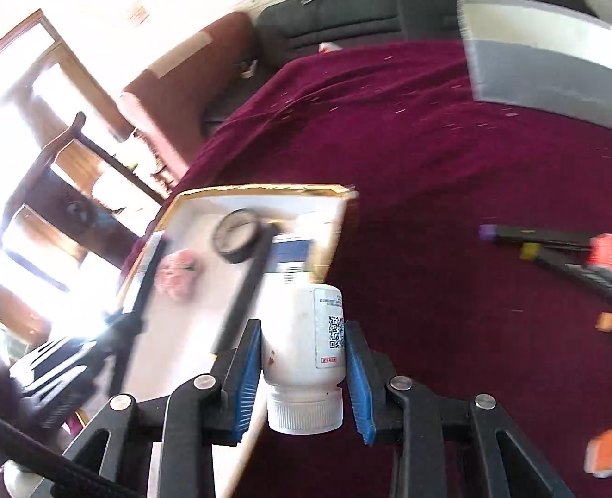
[request] how far the white bottle @ 301,351 from pixel 487,54
(in cm) Format: JSON
[reply] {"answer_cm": 35.7}
[request] how far the maroon cloth @ 454,184 from pixel 235,119
(in cm) Format: JSON
[reply] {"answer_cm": 41.2}
[request] how far pixel 160,173 from pixel 363,72
(in cm) Format: JSON
[reply] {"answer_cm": 139.9}
[request] how far pixel 211,36 from pixel 365,331
(in cm) Format: JSON
[reply] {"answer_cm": 164.0}
[request] distance camera the maroon cloth @ 454,184
(in cm) Format: JSON
[reply] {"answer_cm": 24.1}
[request] Say the depth of pixel 365,331. (in cm) Format: JSON
[reply] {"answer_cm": 20.4}
[request] which is nearer, the white bottle @ 301,351 or pixel 211,36
Format: JSON
[reply] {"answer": "white bottle @ 301,351"}
[request] So which is further, pixel 363,72 or pixel 405,326? Format: JSON
[reply] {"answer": "pixel 363,72"}
